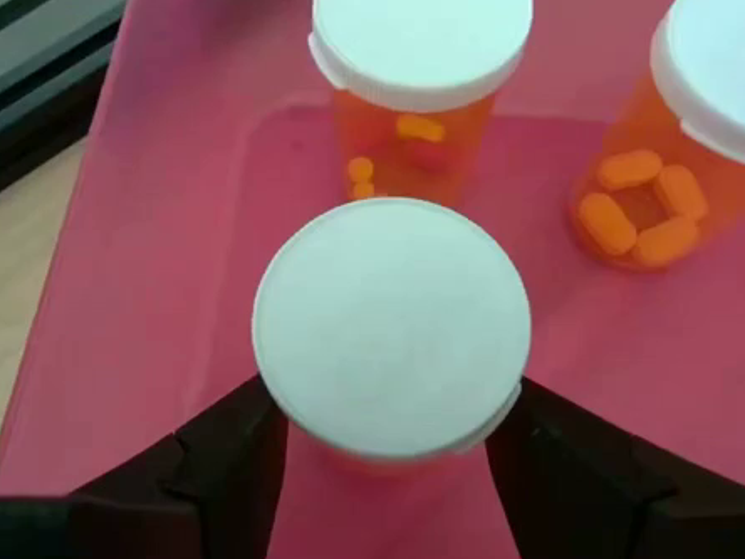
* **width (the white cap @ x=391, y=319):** 3.9 cm.
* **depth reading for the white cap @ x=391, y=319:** 7.7 cm.
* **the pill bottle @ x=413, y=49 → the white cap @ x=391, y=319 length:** 5.9 cm.
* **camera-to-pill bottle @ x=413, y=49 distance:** 10.6 cm.
